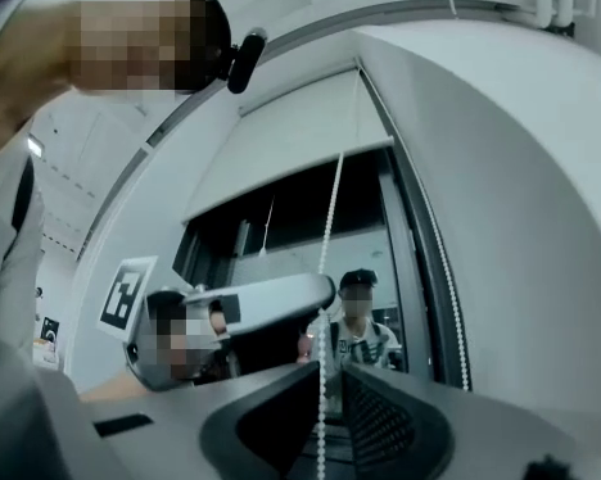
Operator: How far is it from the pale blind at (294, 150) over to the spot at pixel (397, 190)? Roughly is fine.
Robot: 323 millimeters.
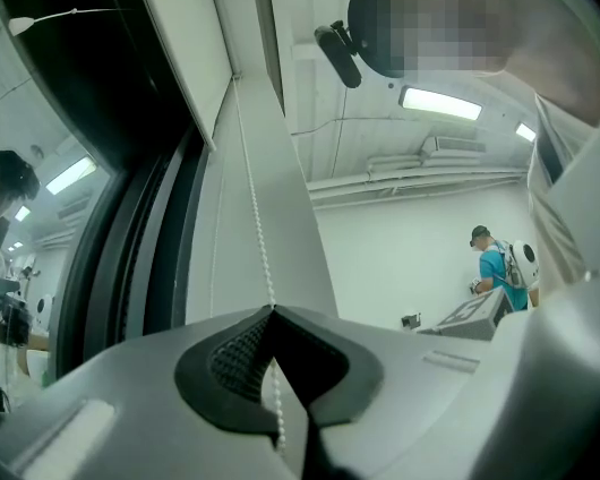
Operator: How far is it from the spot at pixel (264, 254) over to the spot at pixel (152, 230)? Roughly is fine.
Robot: 185 millimeters.
